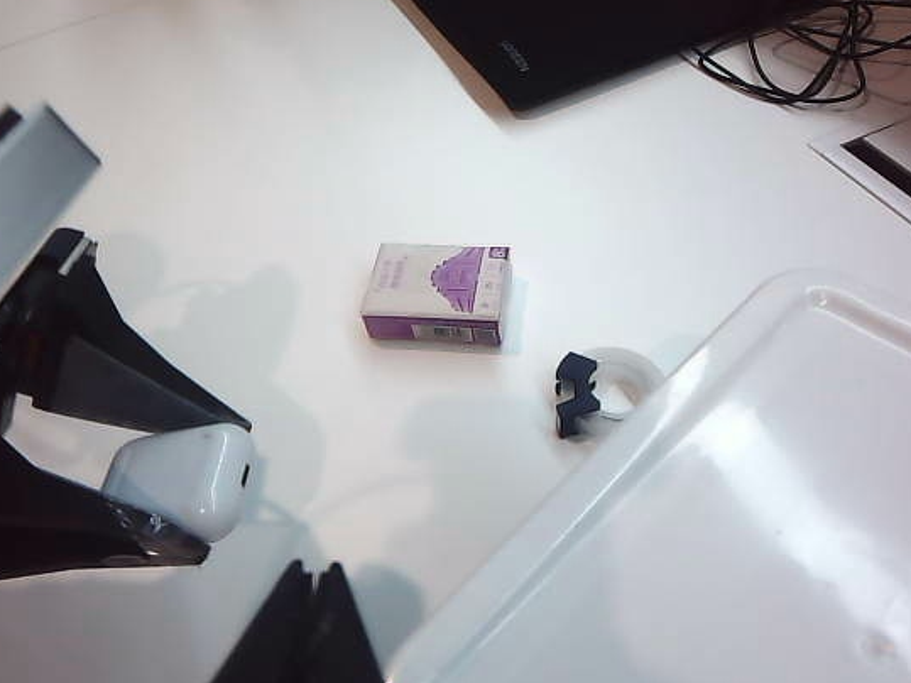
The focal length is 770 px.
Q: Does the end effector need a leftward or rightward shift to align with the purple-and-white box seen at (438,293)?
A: Right.
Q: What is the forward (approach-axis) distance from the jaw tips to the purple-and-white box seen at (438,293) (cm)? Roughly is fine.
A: 28 cm.
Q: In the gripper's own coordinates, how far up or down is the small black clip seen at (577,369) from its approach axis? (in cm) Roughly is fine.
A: 14 cm down.
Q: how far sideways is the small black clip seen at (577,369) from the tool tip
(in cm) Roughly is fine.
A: 9 cm right.
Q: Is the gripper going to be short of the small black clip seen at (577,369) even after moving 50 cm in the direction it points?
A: Nope.
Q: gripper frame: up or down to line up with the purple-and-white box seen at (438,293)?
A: Down.
